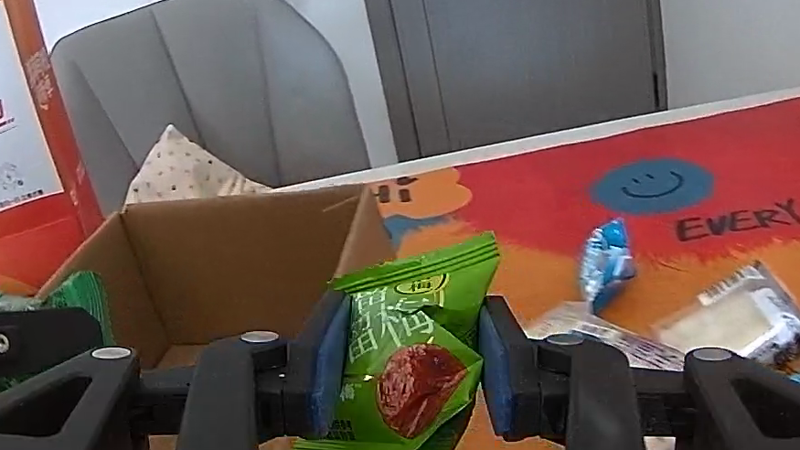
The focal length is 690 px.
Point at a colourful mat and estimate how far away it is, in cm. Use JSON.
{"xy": [759, 200], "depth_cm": 44.1}
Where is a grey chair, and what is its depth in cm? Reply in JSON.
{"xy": [209, 81], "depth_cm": 103.0}
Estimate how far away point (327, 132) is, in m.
1.04
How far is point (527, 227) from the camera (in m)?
0.48
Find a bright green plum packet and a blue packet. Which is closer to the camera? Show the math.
Bright green plum packet: pixel (413, 345), depth ≈ 12.1 cm
Blue packet: pixel (607, 258), depth ≈ 36.8 cm
Comparison: 12.1 < 36.8
Closer to the camera: bright green plum packet
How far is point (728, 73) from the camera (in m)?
1.59
